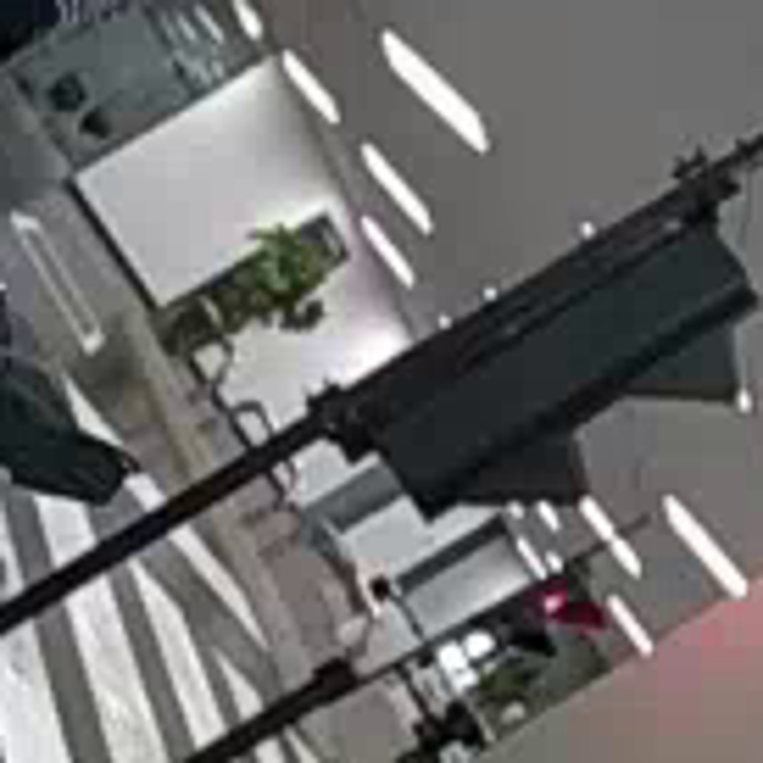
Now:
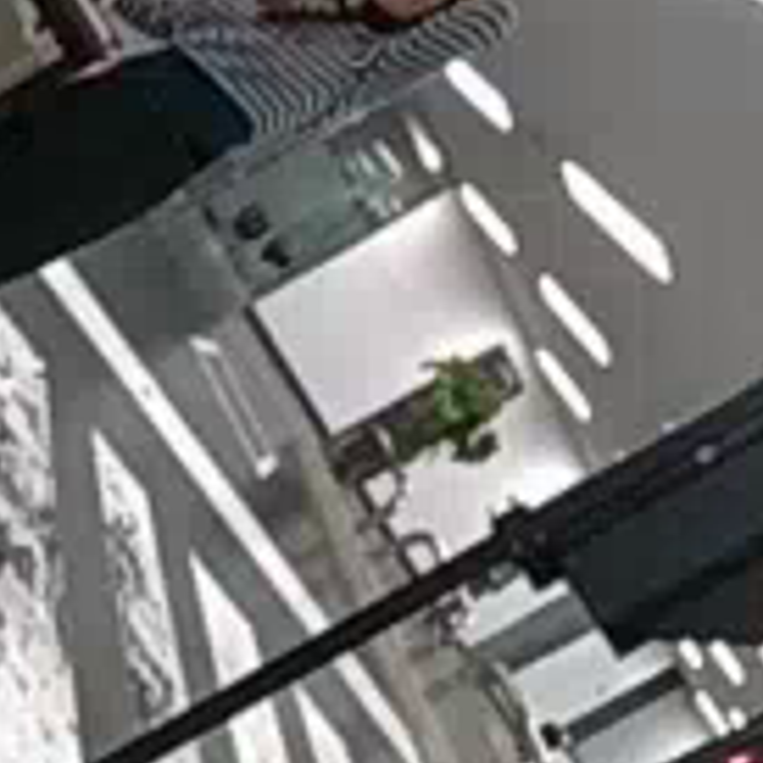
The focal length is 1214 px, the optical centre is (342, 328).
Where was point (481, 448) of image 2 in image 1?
[308, 316]
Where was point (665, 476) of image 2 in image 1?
[475, 349]
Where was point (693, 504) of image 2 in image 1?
[499, 375]
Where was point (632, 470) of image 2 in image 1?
[445, 345]
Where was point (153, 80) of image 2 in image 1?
out of view
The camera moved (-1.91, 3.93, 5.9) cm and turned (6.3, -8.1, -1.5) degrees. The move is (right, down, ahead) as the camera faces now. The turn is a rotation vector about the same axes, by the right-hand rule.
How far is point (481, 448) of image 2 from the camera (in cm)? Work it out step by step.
Match in image 1: (308, 316)
Lens distortion: small
With the camera's turn undone = (308, 316) rotated by (-6.3, 8.1, 1.5) degrees = (479, 452)
Disparity in y = 452 − 448 = 4 px, too small to triangulate
Depth ≈ 712.0 cm
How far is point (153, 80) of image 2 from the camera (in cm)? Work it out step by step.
Match in image 1: out of view, so can't triangulate
Depth ≈ 211.1 cm
